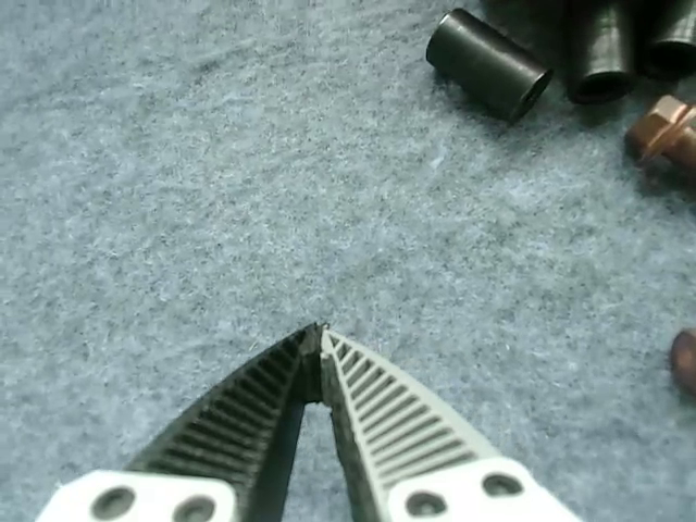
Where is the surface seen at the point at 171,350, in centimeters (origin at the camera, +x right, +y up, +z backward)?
(-5.7, -2.9, -15.7)

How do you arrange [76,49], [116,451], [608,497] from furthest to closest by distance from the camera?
[76,49] > [116,451] > [608,497]

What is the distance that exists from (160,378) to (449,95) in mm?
129

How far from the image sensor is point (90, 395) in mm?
160

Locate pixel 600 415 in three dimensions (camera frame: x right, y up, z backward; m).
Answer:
(0.067, -0.042, -0.131)

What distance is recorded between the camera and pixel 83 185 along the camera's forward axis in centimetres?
17.6

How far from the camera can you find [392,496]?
0.242 feet

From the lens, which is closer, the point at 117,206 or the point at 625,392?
the point at 625,392

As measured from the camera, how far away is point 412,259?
0.149 metres

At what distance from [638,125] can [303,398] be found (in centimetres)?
11.4

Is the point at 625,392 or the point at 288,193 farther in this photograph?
the point at 288,193

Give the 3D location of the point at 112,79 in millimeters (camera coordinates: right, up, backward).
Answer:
(-87, 67, -183)

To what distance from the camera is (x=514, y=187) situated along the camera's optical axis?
14.7 cm

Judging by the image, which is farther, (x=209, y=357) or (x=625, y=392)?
(x=209, y=357)

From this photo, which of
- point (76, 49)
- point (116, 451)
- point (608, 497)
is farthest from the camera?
point (76, 49)

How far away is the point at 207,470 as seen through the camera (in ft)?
0.265

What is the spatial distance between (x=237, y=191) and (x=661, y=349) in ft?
0.438

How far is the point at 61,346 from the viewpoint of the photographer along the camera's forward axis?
165mm

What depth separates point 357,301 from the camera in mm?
149

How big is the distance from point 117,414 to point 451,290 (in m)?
0.112

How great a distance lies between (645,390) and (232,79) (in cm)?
16.0

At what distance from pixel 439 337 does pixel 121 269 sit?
0.354ft

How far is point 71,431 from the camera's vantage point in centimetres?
15.8
